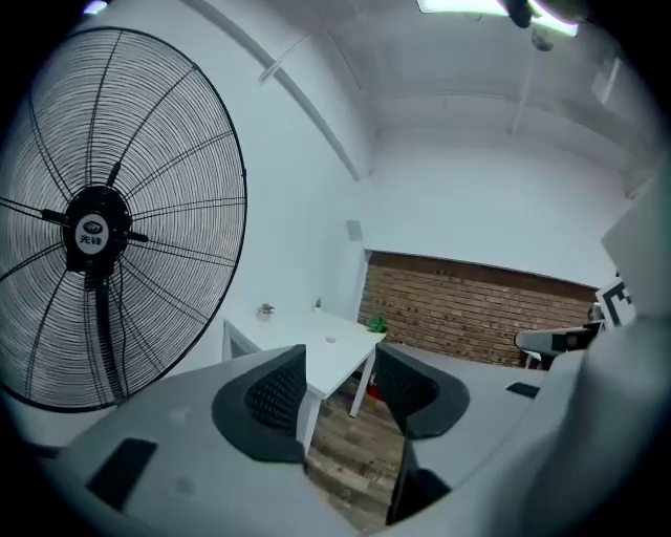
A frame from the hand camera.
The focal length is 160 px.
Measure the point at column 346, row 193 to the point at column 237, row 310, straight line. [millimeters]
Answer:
1316 mm
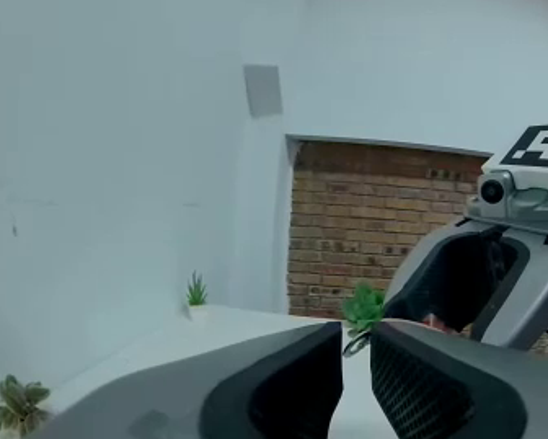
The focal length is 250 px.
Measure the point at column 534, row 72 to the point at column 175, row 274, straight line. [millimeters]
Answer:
1869 mm
